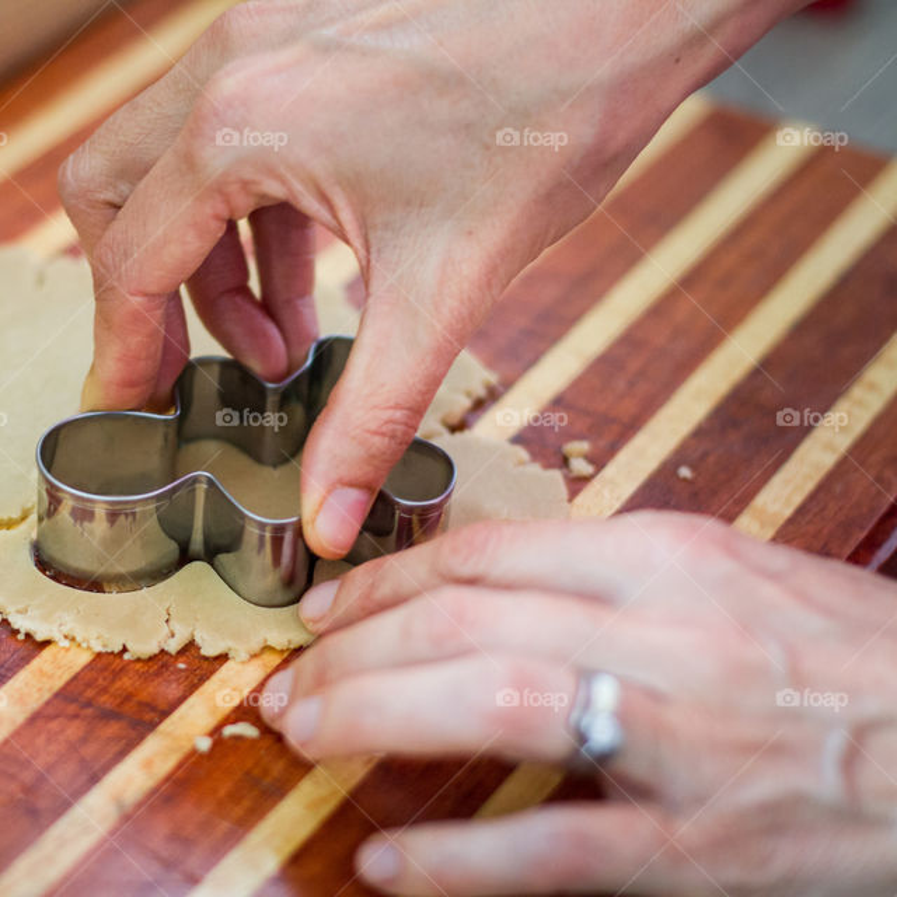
1. What is the real-world size of the silver wedding ring at its longest? A rough figure will do.
17 mm
2. Is the silver wedding ring nearer to the camera than the metal cookie cutter at <194, 513>, or the other way round?
the silver wedding ring
3. What's the biggest dimension of the metal cookie cutter at <194, 513>? A rough figure will do.
83 mm
